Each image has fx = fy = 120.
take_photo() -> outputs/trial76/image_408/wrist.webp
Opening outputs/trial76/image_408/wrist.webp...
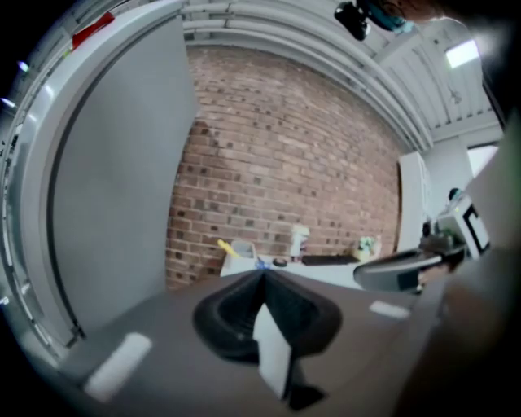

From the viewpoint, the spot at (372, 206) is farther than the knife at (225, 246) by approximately 45.6 cm.
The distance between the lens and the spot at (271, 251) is 66.0 cm.
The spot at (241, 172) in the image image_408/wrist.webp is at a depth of 63.0 cm.
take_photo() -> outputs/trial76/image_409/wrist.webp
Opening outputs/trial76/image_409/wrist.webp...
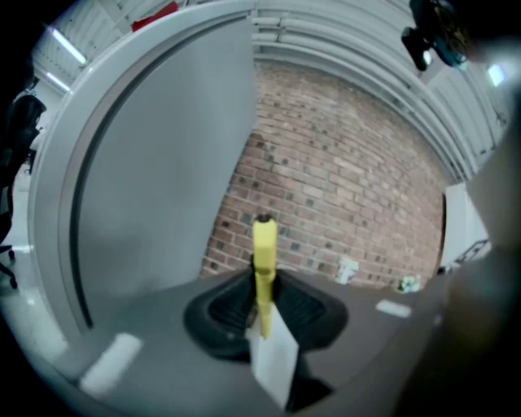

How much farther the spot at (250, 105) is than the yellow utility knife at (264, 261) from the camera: 34.3 cm.
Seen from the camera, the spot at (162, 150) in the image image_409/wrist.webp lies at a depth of 16.7 cm.
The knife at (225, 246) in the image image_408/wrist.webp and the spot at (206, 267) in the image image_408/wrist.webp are 31.1 cm apart.
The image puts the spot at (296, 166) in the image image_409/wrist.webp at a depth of 61.3 cm.
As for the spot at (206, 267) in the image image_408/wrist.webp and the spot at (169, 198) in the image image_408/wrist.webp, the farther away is the spot at (206, 267) in the image image_408/wrist.webp.
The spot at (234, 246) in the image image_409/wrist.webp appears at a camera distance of 58.0 cm.
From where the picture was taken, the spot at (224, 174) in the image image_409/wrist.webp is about 47.7 cm away.
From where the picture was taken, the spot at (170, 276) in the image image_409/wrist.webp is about 28.8 cm away.
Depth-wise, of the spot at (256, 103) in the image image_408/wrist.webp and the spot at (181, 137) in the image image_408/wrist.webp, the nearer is the spot at (181, 137) in the image image_408/wrist.webp.
